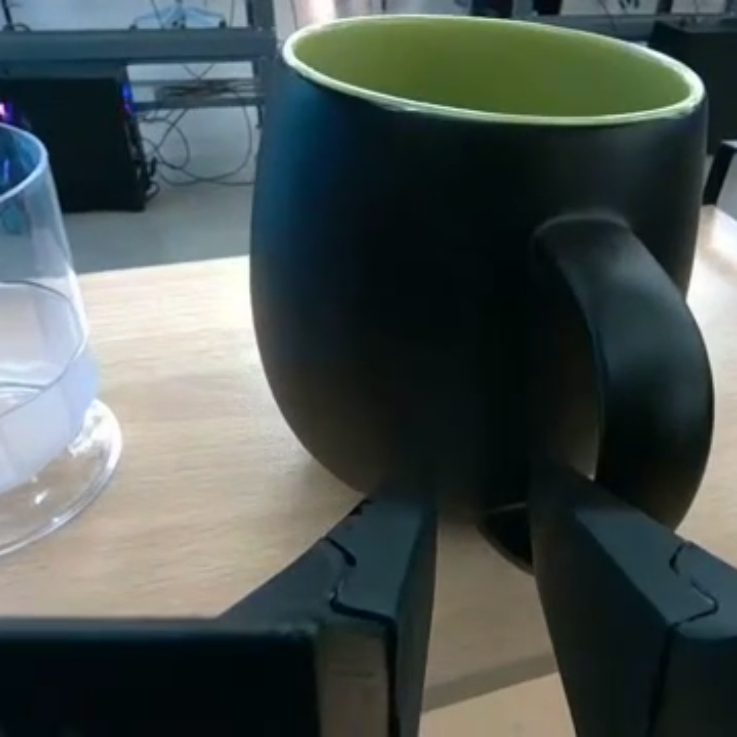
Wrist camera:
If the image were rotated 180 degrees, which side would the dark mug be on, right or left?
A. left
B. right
A
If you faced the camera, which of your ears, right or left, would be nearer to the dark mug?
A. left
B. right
A
